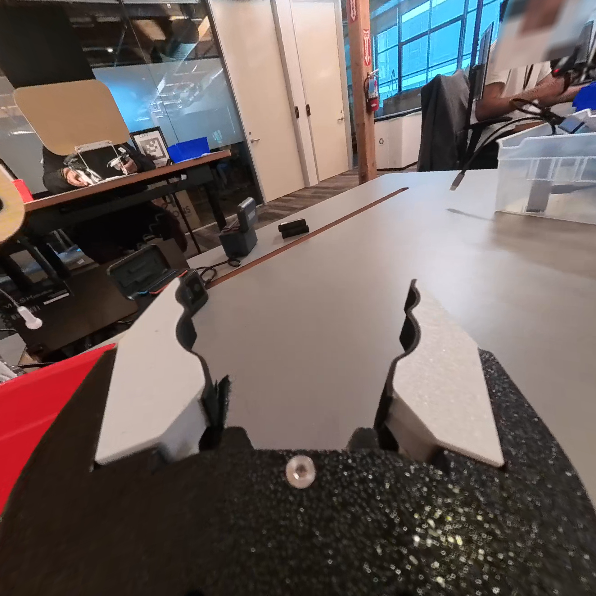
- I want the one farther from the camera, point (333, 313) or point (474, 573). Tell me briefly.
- That's point (333, 313).
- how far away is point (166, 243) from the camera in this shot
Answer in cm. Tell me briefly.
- I'd estimate 45.5 centimetres.
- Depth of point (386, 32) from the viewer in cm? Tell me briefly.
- Somewhere near 454.7 centimetres.
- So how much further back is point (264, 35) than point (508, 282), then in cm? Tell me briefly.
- Point (264, 35) is farther by 313.7 centimetres.
